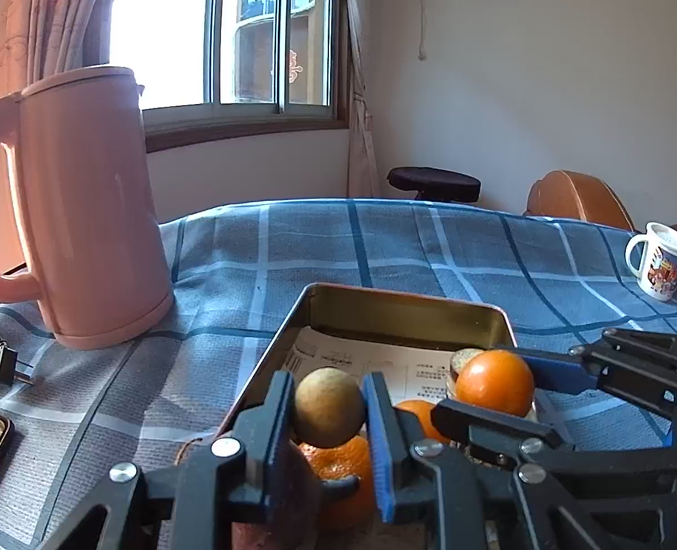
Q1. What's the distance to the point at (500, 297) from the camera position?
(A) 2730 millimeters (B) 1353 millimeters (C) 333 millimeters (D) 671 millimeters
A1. (C) 333 millimeters

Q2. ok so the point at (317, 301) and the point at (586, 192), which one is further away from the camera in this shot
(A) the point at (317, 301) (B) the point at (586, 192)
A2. (B) the point at (586, 192)

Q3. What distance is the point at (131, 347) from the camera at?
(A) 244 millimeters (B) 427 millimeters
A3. (A) 244 millimeters

